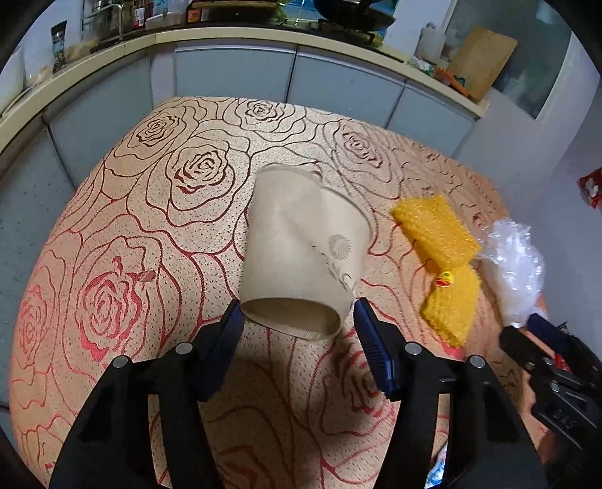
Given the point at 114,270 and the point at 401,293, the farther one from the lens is the point at 401,293.
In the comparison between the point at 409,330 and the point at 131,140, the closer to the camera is the point at 409,330.
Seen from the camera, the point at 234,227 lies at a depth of 16.5 centimetres.
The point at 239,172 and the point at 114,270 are 13.5 centimetres apart.
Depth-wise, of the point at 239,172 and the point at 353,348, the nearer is the point at 353,348.
